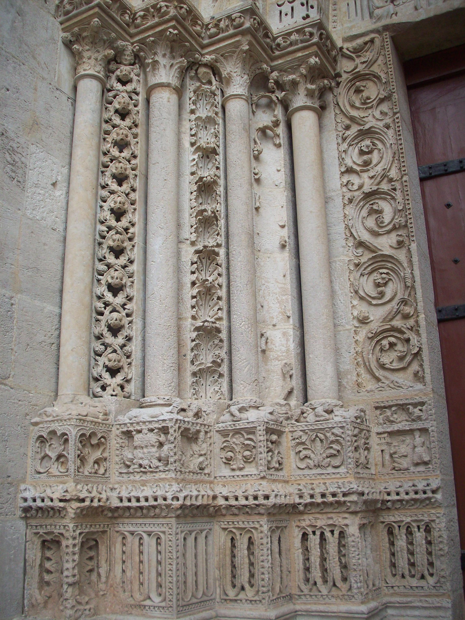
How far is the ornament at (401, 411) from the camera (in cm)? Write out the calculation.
Opposite edges: (375, 415), (426, 410)
Real span ≈ 28.1 cm
Span in pixels = √((426 - 375)² + (415 - 410)²) = 51 px
Focal length ≈ 660 px
Distance = focal length × real span / span in pixels = 660 × 28.1 / 51 = 363.6 cm
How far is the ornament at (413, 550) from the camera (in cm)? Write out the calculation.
Opposite edges: (411, 515), (411, 585)
Real span ≈ 35.5 cm
Span in pixels = 585 - 515 = 70 px
Distance = focal length × real span / span in pixels = 660 × 35.5 / 70 = 334.7 cm
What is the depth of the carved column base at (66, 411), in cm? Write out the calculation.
Opposite edges: (31, 420), (109, 416)
Real span ≈ 38.1 cm
Span in pixels = √((109 - 31)² + (420 - 416)²) = 78 px
Distance = focal length × real span / span in pixels = 660 × 38.1 / 78 = 322.4 cm
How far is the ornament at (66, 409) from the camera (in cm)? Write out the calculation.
Opposite edges: (31, 419), (109, 415)
Real span ≈ 38.0 cm
Span in pixels = √((109 - 31)² + (419 - 415)²) = 78 px
Distance = focal length × real span / span in pixels = 660 × 38.0 / 78 = 321.5 cm
